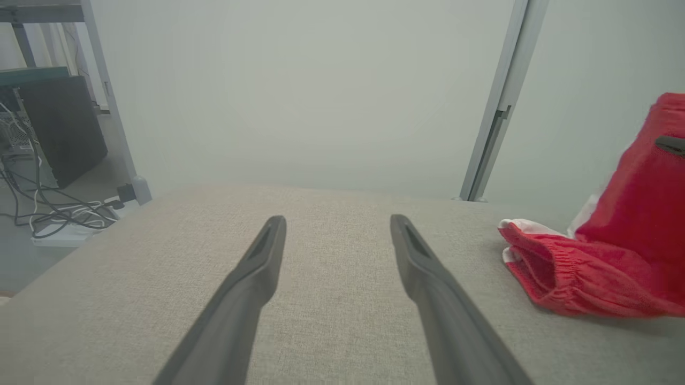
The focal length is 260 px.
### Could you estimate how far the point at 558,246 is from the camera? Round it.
9 inches

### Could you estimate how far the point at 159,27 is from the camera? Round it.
23 inches

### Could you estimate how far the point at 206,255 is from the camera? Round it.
11 inches

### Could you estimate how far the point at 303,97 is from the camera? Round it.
25 inches

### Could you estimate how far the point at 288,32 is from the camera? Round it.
23 inches

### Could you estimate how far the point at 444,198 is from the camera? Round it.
30 inches

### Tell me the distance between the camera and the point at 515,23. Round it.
22 inches

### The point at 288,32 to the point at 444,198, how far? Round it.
23 inches

